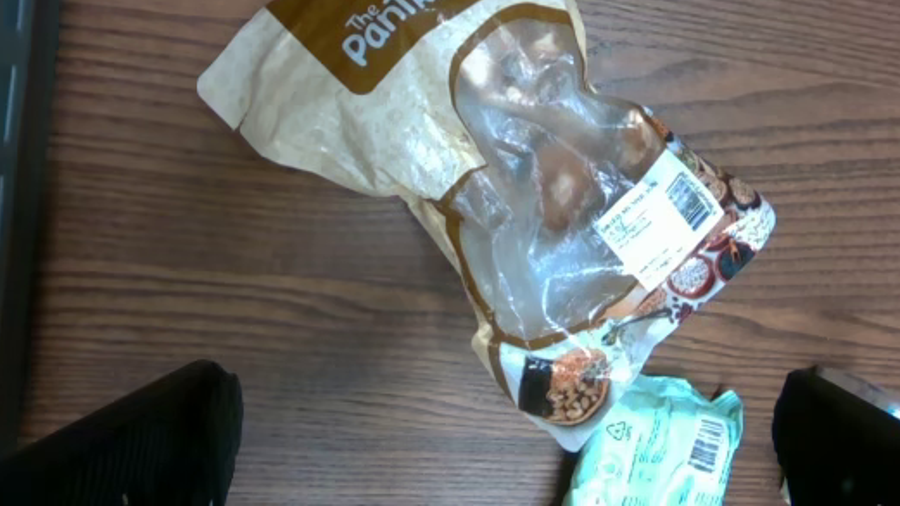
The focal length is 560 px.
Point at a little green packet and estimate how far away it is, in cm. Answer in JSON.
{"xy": [664, 442], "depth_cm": 25.8}
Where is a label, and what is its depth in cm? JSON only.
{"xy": [657, 223], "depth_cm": 23.3}
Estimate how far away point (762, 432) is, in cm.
29.2
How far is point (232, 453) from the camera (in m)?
0.099
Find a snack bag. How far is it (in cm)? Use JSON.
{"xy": [394, 82], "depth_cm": 19.9}
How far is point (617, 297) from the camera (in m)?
0.233
